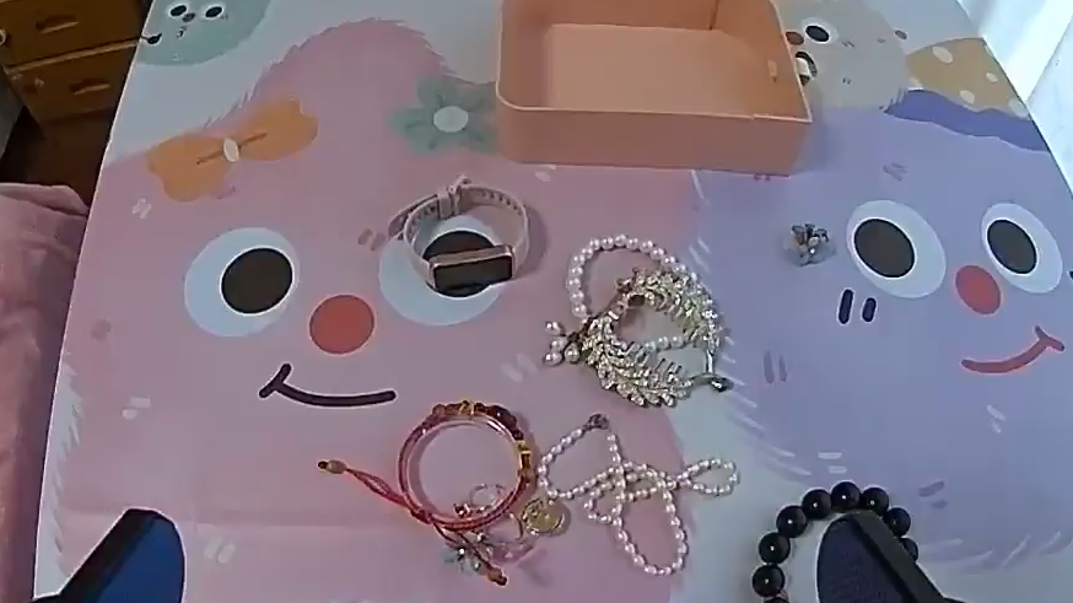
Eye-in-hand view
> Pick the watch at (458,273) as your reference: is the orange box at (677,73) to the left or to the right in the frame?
right
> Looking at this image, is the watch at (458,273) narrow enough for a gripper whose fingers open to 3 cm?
no
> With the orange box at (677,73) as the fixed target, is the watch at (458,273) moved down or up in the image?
up
